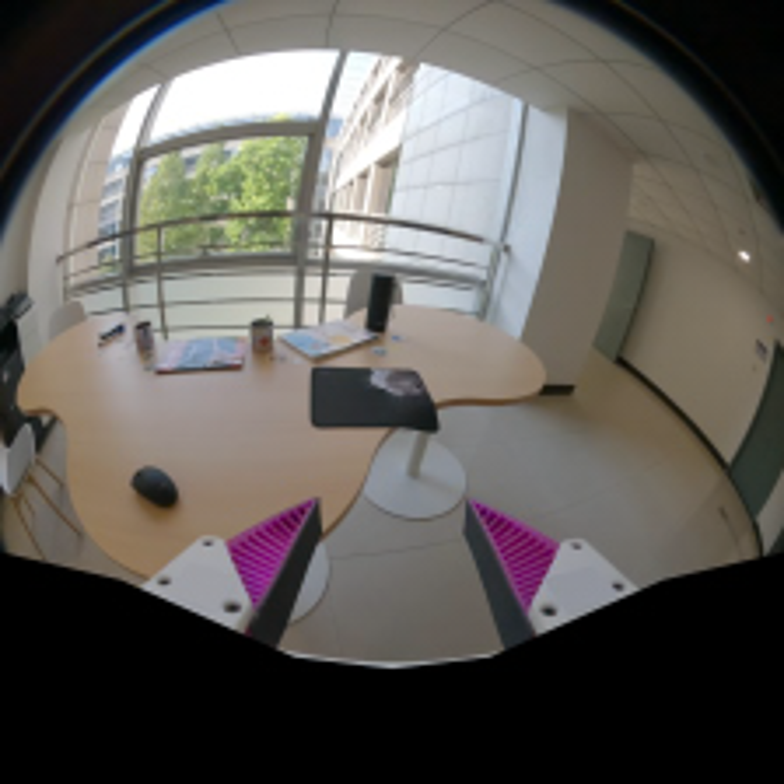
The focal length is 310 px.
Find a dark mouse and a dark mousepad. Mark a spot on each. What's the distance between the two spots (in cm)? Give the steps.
Dark mouse: pixel (152, 484), depth ≈ 36.1 cm
Dark mousepad: pixel (337, 397), depth ≈ 71.9 cm
Offset in the image plane ≈ 29.5 cm
Depth offset = 71.9 - 36.1 = 35.8 cm
Straight-line distance = sqrt(offset in the image plane^2 + depth offset^2) = sqrt(29.5^2 + 35.8^2) = 46.4 cm
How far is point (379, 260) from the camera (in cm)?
215.4
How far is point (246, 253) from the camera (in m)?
1.811
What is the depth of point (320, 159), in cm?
157.0
